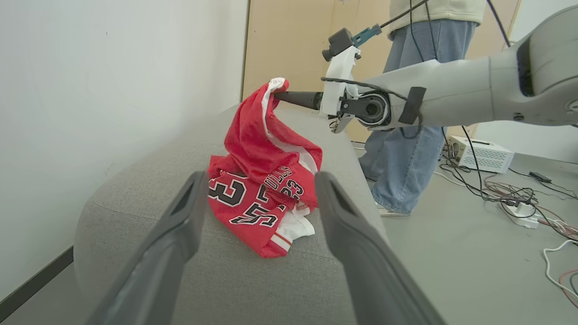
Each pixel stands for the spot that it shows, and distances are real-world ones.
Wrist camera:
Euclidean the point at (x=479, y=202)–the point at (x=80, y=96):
185.1 cm
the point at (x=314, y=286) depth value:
41.0 cm
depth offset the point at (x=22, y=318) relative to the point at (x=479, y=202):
-95.6 cm
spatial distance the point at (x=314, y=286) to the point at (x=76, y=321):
57.9 cm
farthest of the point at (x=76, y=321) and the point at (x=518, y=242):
the point at (x=518, y=242)
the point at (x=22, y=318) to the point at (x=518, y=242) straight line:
172.2 cm
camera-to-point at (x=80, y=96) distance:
64.7 cm
